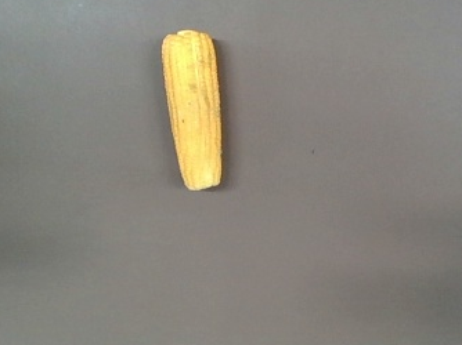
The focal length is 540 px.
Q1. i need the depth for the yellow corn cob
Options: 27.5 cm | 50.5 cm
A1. 50.5 cm

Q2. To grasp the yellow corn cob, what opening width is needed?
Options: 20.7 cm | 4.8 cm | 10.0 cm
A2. 4.8 cm

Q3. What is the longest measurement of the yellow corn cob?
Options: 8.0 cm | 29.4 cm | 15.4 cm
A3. 15.4 cm

